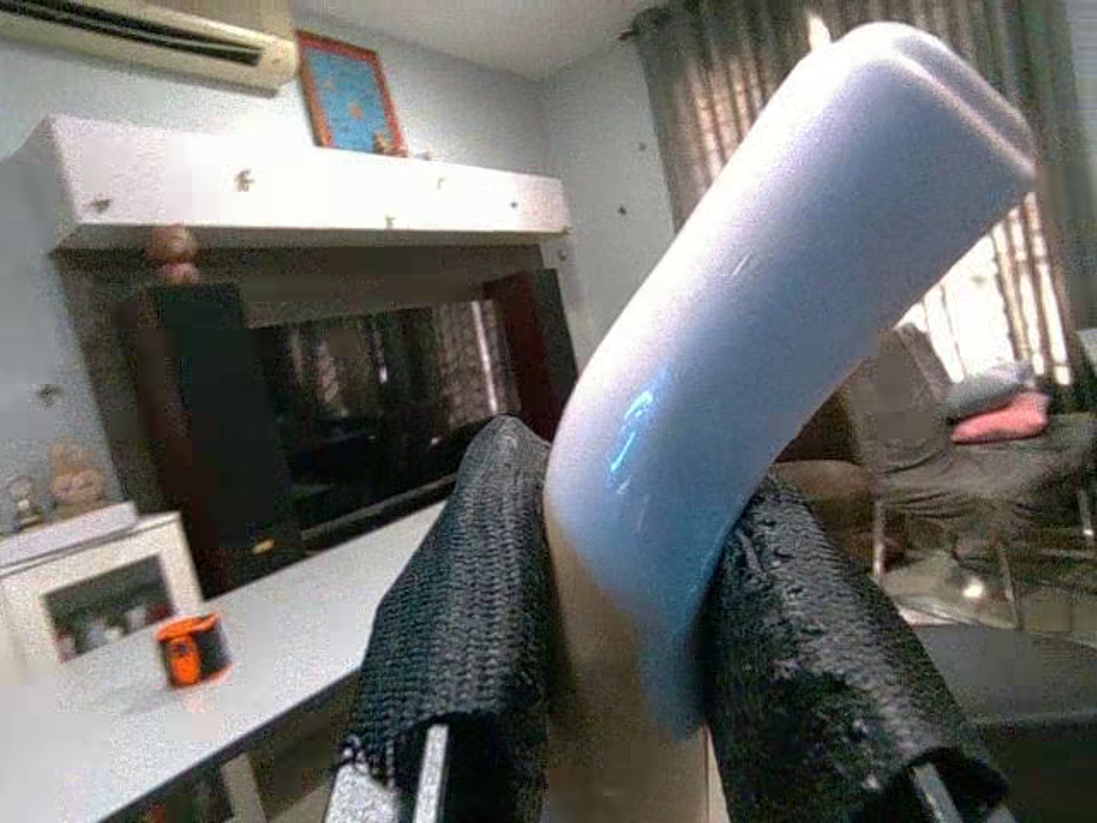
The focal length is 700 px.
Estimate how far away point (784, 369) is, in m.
0.068
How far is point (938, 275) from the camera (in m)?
0.070
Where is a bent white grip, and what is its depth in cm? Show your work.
Location: (885, 155)
Endpoints: (571, 659), (948, 51)
Apparent span = sqrt((948 - 571)^2 + (659 - 51)^2) = 715 px
True span: about 7.1 cm
Distance = focal length * true span / apparent span = 700 * 7.1 / 715 = 7.0 cm
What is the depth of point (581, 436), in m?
0.073
